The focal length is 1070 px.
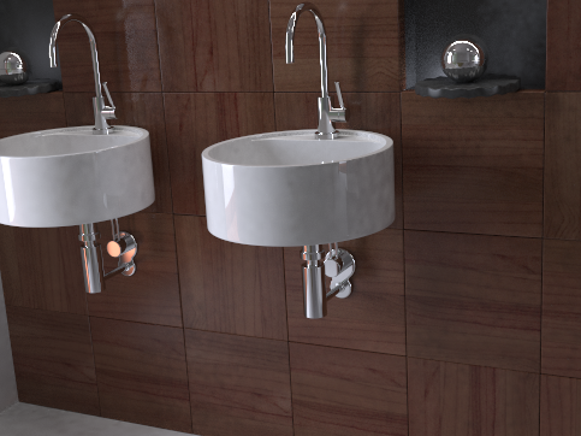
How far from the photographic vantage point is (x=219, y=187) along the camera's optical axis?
2236 millimetres

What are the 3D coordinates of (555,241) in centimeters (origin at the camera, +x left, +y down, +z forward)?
(-57, 5, 236)

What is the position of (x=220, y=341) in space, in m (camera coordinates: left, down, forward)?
(0.19, 0.33, 2.82)

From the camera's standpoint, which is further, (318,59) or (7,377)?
(7,377)

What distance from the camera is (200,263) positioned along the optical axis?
9.14 ft

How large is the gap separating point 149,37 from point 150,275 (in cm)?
63

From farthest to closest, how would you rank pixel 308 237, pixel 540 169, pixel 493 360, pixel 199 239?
1. pixel 199 239
2. pixel 493 360
3. pixel 540 169
4. pixel 308 237

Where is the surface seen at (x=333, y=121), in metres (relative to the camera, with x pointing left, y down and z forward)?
(-0.10, -0.22, 2.46)

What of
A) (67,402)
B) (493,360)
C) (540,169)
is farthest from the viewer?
(67,402)

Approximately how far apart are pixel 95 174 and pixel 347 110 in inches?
23.4

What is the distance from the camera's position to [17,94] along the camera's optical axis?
280 centimetres

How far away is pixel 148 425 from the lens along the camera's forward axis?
3.01 metres

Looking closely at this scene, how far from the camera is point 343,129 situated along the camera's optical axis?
2.51 meters

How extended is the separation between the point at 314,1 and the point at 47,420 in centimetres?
146

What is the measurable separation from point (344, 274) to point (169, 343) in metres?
0.59

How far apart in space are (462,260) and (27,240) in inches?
50.4

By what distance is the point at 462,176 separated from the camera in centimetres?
242

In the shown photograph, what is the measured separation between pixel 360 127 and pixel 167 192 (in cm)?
57

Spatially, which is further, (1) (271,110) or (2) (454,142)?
(1) (271,110)

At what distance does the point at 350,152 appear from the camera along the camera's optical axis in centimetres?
243

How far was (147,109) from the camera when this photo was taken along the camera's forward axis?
8.98ft

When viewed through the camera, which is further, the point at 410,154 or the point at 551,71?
the point at 410,154

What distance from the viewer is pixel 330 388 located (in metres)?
2.71
